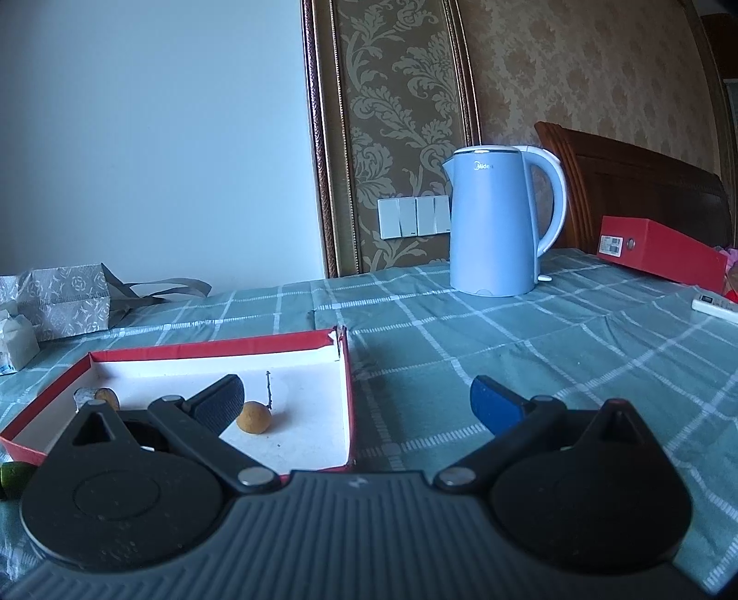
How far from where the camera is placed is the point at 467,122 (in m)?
0.73

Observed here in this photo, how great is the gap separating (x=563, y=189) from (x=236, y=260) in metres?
0.68

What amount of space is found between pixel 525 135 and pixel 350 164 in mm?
540

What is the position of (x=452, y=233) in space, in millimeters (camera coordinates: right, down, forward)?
(159, -100, 548)

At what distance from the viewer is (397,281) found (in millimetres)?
614

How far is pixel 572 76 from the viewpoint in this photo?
2.647ft

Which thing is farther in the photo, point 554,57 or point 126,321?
point 554,57

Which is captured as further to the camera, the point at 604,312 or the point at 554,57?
the point at 554,57

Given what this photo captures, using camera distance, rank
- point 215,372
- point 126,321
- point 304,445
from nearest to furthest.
point 304,445 < point 215,372 < point 126,321

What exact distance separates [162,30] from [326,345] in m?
0.89

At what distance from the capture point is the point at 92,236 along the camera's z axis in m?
0.68

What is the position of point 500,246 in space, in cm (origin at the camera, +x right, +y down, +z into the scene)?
(21.8, -7.2, 48.3)

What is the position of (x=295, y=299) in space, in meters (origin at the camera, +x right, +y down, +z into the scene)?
(-0.101, 0.009, 0.573)

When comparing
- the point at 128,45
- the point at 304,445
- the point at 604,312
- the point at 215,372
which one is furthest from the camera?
the point at 128,45

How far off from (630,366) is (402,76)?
28.74 inches

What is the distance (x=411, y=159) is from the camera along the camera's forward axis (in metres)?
0.73

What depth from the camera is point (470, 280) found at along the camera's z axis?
51.6 centimetres

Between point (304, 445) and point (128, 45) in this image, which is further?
point (128, 45)

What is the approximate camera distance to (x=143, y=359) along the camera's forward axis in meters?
0.33

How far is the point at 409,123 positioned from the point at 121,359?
2.352 feet

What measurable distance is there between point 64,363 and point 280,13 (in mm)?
858

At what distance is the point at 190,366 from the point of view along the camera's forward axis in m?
0.33

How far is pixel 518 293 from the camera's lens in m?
0.49
